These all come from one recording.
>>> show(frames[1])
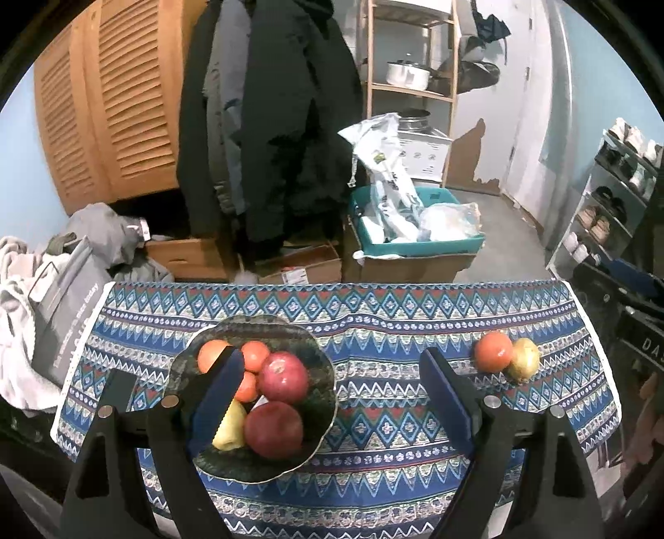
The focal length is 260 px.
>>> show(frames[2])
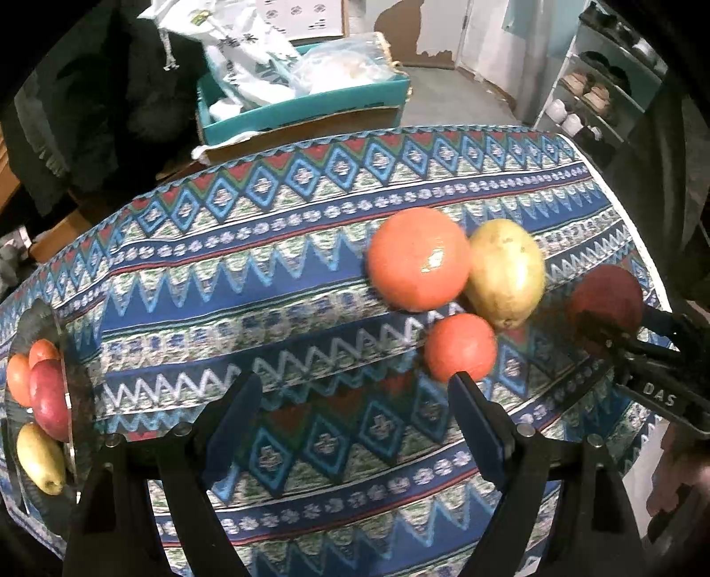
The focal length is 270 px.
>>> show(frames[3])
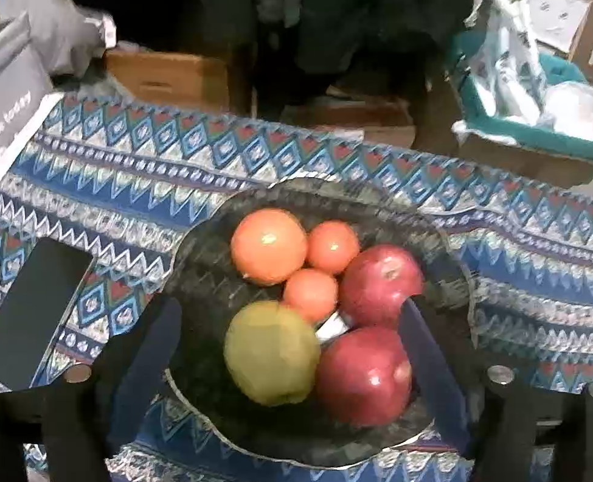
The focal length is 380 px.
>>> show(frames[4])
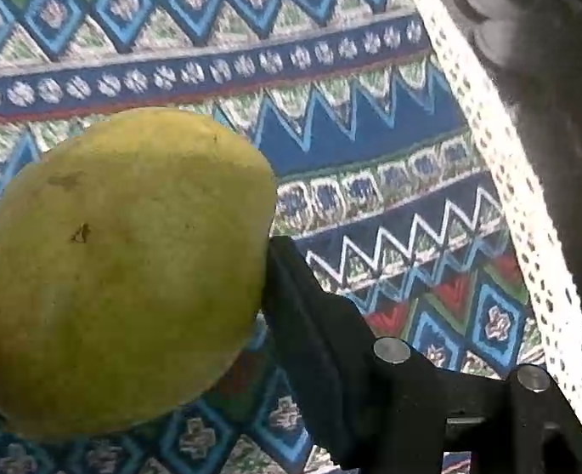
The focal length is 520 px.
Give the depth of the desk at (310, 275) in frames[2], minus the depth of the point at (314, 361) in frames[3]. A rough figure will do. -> -52 millimeters
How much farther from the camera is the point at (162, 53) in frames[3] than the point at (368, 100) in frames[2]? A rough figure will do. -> 376 millimeters
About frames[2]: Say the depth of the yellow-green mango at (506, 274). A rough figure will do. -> about 148 millimeters
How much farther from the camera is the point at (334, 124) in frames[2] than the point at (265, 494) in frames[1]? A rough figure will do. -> 159 millimeters
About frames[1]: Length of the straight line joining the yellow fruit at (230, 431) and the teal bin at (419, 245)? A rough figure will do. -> about 546 millimeters
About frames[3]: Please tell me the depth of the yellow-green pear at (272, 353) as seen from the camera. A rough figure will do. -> about 241 millimeters
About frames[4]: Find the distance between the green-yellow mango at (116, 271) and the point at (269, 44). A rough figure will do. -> about 209 millimeters
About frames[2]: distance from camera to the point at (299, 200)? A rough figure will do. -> about 214 millimeters
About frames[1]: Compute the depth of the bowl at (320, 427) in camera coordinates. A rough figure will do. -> about 262 millimeters
